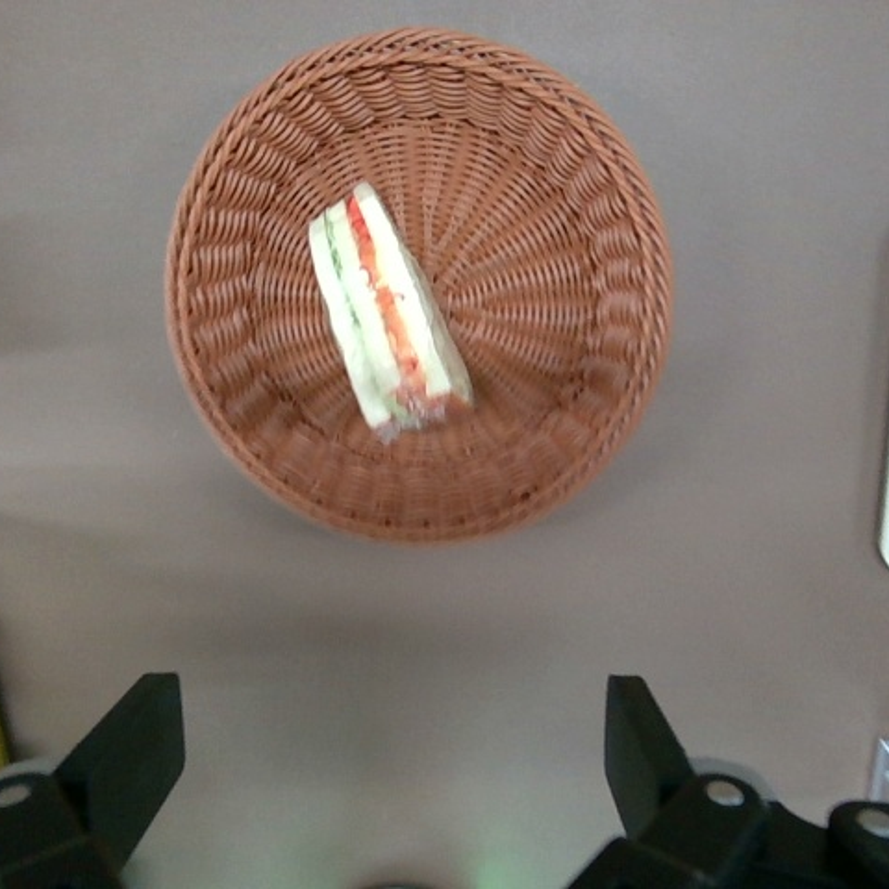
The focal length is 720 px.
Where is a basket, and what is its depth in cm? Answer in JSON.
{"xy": [597, 410], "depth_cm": 44.9}
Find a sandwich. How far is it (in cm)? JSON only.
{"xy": [388, 317], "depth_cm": 37.6}
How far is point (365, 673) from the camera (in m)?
0.554
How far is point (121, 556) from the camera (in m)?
0.526
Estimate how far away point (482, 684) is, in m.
0.556
